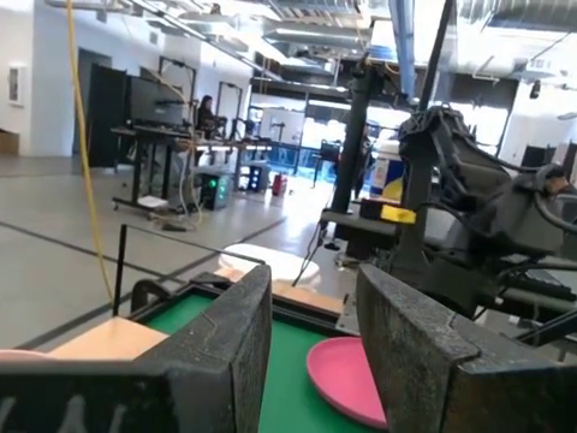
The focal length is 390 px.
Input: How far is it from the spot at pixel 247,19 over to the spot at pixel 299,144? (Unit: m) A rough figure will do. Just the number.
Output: 1.7
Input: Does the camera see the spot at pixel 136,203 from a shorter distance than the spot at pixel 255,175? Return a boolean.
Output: True
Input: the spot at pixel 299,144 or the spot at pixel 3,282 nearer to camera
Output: spot at pixel 3,282
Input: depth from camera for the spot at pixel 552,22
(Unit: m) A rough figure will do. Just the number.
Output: 3.7
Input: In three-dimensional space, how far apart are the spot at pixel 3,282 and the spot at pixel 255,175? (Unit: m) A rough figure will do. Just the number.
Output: 3.3
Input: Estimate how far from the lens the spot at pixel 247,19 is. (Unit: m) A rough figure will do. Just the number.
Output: 5.0
